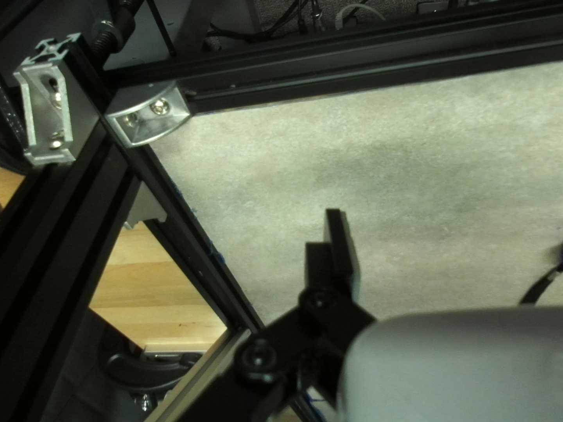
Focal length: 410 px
Which is the far one, the surface at [475, 289] or the surface at [149, 146]?
Answer: surface at [475, 289]
For this image, is the surface at [205, 109] less than 10 centimeters away from the camera? (Y/N)
Answer: N
Which object has the greater depth, the surface at [62, 406] or the surface at [329, 340]?
Answer: surface at [62, 406]
What distance separates the surface at [452, 363] from the camera (cm)? Leave out the unit.
Answer: 7.0
In this photo, does the surface at [198, 325] lie less than 30 centimeters from the point the shot was taken from? (Y/N)
Answer: N
How far is the surface at [198, 325] away from the surface at [149, 146] (cm)? Leave out the unit.
Answer: 23.4
